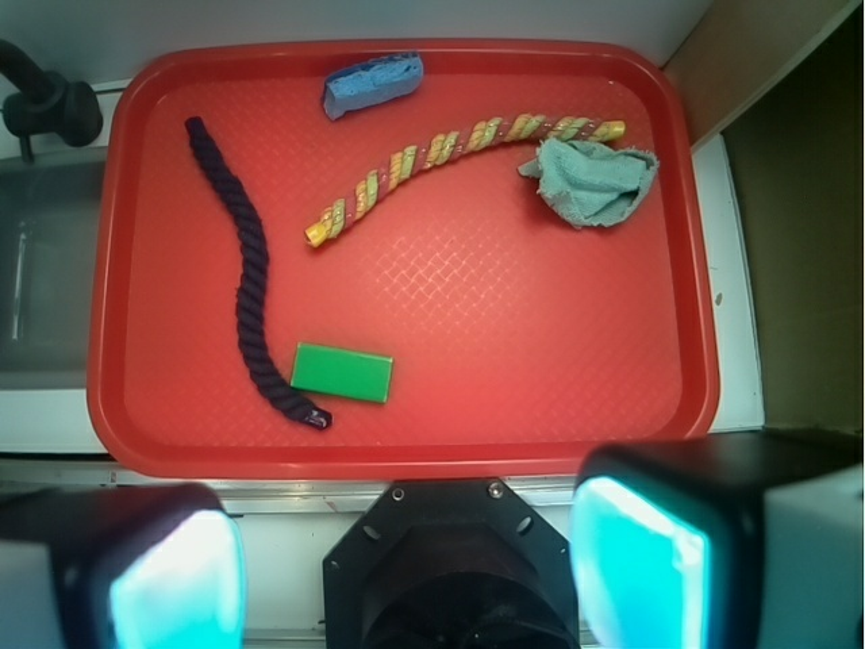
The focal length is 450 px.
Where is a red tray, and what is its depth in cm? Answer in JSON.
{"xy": [407, 433], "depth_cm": 29.1}
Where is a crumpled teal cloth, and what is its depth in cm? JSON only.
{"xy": [588, 183], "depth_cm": 28.6}
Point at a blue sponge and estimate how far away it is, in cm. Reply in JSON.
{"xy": [372, 84], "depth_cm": 30.1}
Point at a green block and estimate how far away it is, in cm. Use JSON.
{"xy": [341, 372], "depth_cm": 28.4}
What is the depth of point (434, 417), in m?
0.293
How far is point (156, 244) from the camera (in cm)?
30.3
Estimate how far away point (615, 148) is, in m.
0.323
